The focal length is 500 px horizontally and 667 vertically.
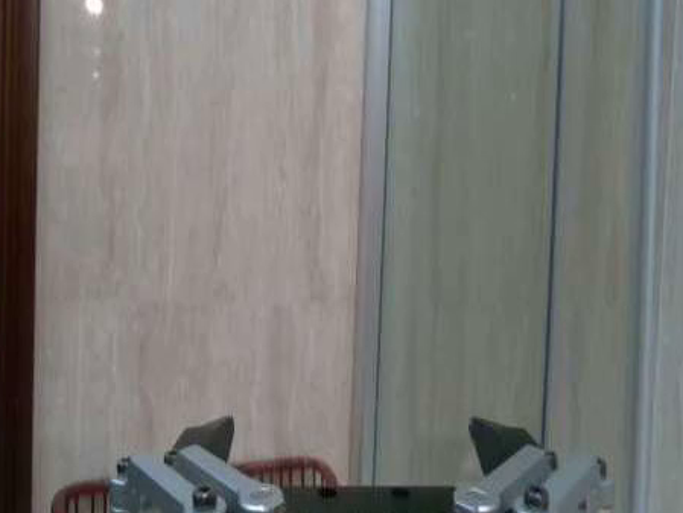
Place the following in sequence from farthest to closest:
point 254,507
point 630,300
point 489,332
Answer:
point 489,332, point 630,300, point 254,507

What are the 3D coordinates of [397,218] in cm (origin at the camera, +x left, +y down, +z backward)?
(-9.1, -4.5, -80.2)

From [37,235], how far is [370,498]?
634 millimetres

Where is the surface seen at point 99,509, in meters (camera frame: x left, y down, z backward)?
(0.329, 0.258, -0.658)

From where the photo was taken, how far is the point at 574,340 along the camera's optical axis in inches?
20.03

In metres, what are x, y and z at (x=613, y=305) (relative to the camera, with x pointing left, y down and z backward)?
(-0.265, 0.036, -0.487)

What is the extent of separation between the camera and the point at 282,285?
774mm

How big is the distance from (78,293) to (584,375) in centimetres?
62.0

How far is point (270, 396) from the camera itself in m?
0.768

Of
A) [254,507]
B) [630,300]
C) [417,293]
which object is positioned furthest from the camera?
[417,293]

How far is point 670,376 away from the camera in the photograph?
114.0 cm

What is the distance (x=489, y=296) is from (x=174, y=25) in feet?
1.684

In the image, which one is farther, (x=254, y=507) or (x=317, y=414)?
(x=317, y=414)

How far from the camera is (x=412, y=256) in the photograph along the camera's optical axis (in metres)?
0.768

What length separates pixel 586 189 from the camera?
507 mm

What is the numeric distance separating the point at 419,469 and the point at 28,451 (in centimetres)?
52.6

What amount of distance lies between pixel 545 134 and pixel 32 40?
2.041 ft

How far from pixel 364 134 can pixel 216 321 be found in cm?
32.8

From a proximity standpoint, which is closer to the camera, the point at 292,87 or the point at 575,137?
the point at 575,137

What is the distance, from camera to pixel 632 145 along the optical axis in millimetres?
482

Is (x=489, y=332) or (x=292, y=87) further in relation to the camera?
(x=292, y=87)

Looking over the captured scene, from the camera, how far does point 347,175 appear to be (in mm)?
817

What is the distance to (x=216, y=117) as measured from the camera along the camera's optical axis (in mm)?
729
